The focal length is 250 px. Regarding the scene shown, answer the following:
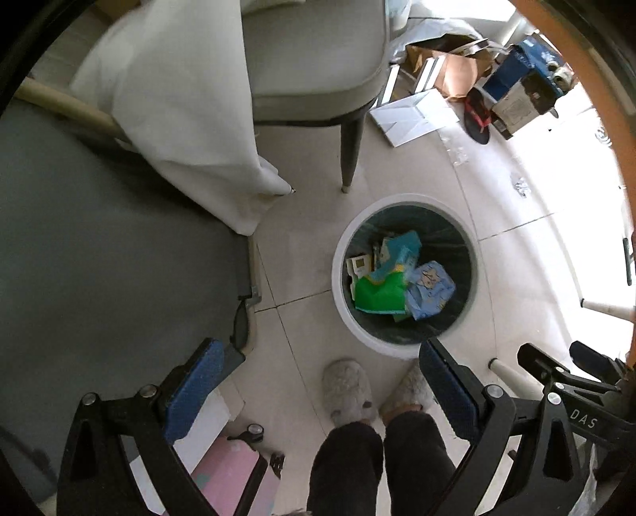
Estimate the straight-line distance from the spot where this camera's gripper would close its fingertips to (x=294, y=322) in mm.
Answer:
491

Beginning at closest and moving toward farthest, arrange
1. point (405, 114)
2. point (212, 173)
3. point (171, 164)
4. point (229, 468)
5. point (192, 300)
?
point (171, 164) < point (212, 173) < point (192, 300) < point (229, 468) < point (405, 114)

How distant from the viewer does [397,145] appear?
56.0 centimetres

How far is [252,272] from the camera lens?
60.2 centimetres

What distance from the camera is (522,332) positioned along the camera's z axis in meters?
0.55

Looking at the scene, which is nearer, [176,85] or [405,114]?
[176,85]

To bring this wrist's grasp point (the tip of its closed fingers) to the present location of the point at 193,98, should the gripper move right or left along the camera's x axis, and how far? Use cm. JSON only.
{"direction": "left", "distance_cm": 10.8}

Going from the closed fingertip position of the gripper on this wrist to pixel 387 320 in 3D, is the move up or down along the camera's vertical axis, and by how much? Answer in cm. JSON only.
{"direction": "down", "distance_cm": 5.8}

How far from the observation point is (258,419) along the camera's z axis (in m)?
0.62

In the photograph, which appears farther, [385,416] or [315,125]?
[385,416]

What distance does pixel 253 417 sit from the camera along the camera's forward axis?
2.047 feet

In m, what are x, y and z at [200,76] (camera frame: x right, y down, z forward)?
(-0.096, -0.156, 0.136)

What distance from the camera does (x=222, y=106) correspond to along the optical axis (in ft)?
0.55

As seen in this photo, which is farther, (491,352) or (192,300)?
(491,352)

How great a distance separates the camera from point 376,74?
174 mm

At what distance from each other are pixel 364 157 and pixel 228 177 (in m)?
0.42

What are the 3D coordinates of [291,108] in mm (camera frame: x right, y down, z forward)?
(-24, -148, 190)

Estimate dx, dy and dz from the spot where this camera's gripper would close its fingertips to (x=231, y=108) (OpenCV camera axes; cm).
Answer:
(-7.6, -17.5, 4.2)

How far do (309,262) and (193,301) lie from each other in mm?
308

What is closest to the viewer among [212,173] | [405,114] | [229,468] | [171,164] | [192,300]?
[171,164]

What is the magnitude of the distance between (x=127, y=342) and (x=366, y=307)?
1.117 feet

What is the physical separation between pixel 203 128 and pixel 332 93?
0.408ft

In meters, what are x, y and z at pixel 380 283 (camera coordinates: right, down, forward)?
(0.097, 0.025, 0.372)

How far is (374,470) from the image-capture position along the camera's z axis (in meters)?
0.35

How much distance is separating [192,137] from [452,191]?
24.33 inches

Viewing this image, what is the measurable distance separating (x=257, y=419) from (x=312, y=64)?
813 mm

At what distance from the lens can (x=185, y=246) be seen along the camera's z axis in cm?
34.4
